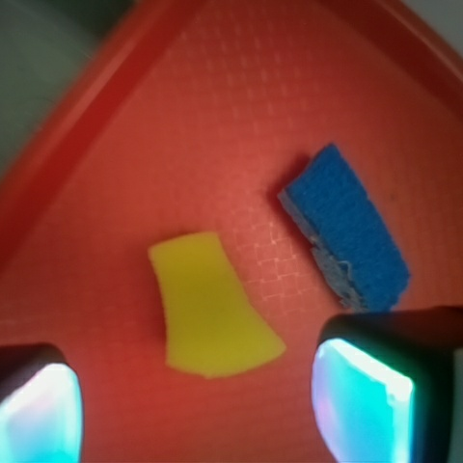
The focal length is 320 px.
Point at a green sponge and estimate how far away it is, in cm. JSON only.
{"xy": [208, 307], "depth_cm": 11.1}
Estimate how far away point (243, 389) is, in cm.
14.0
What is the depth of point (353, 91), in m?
0.139
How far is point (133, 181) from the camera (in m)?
0.133
